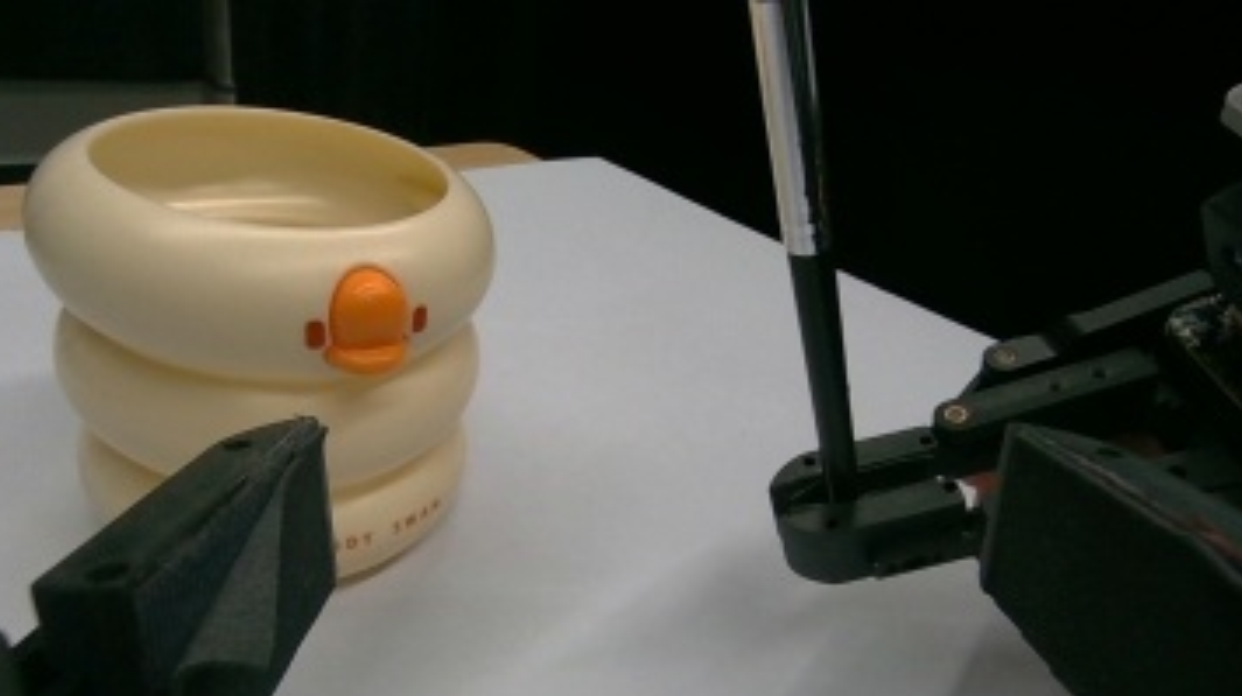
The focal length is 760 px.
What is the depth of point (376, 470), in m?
0.183
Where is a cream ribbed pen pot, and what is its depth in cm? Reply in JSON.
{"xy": [260, 250], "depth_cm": 14.5}
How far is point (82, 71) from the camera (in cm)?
137.1
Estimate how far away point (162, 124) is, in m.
0.188
